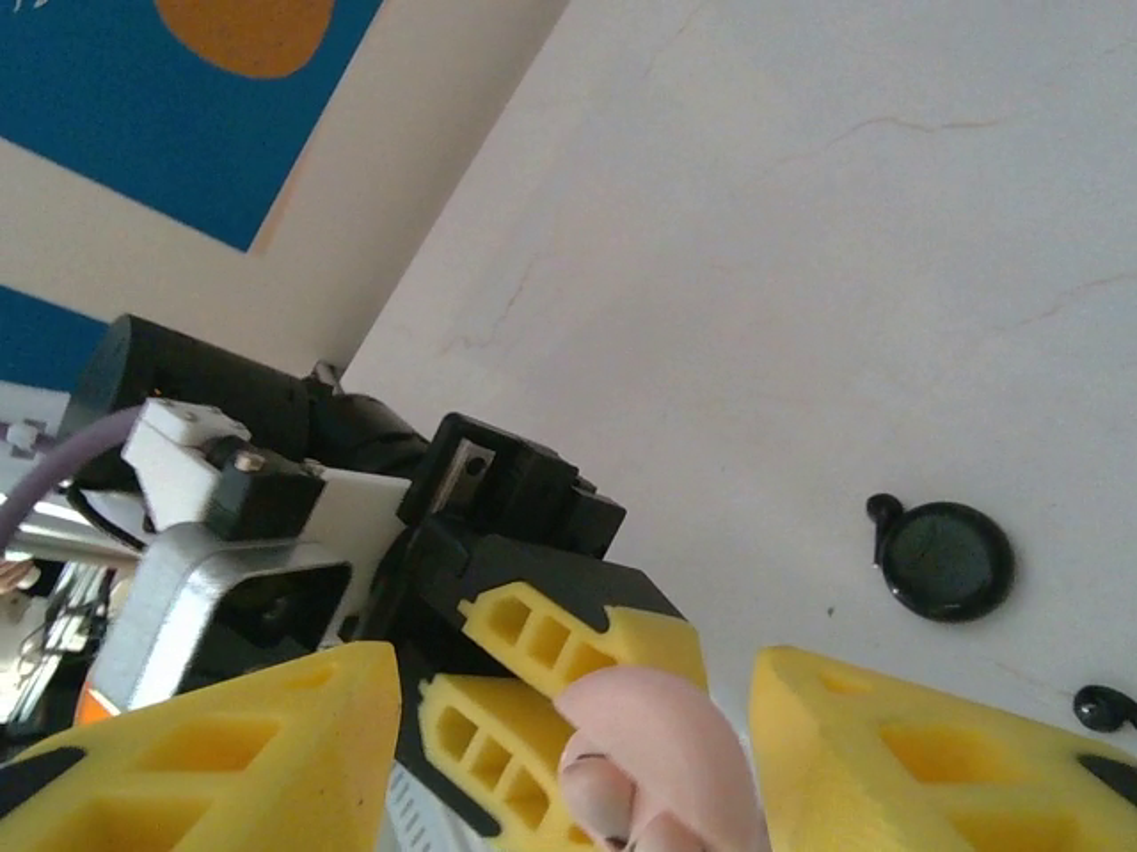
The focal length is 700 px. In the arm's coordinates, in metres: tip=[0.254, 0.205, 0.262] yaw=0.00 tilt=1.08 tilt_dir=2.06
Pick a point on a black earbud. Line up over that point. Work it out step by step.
Black earbud: pixel (1104, 709)
Spot straight below the gripper: (1006, 722)
Gap right in the image ≈ 0.032 m
Gap up in the image ≈ 0.004 m
Image right, in the arm's axes = (cos(yaw), sin(yaw)) = (cos(0.00), sin(0.00)) = (1.000, 0.000)
Image up, in the arm's axes = (-sin(yaw), cos(yaw)) = (0.000, 1.000)
Move = gap right * image right + gap up * image up = 0.032 * (1.000, 0.000) + 0.004 * (0.000, 1.000) = (0.032, 0.004) m
Goal = tip + move = (0.254, 0.205) + (0.032, 0.004) = (0.286, 0.209) m
Length of the move = sqrt(0.032^2 + 0.004^2) = 0.032 m
Lined up before the move (within 0.02 m)? 0.032 >= 0.02, so no
